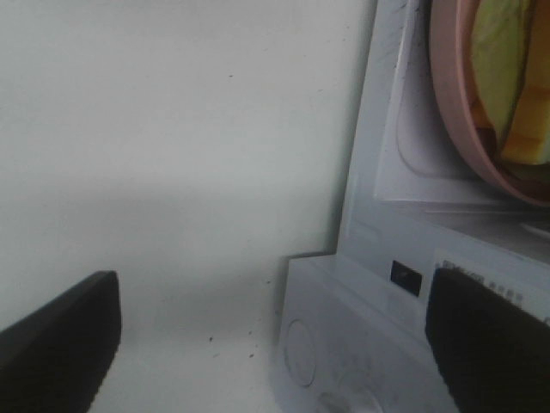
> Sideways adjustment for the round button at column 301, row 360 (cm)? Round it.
Just about 2 cm to the right.
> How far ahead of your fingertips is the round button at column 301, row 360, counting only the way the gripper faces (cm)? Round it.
Close to 10 cm.
